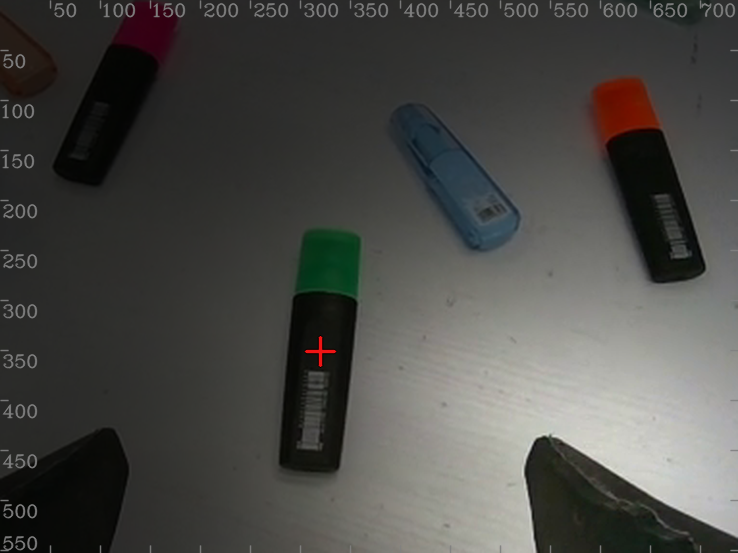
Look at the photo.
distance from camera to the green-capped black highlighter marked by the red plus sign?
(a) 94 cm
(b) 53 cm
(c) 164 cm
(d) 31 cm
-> (d) 31 cm
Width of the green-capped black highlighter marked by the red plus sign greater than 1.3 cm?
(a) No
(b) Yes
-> (b) Yes
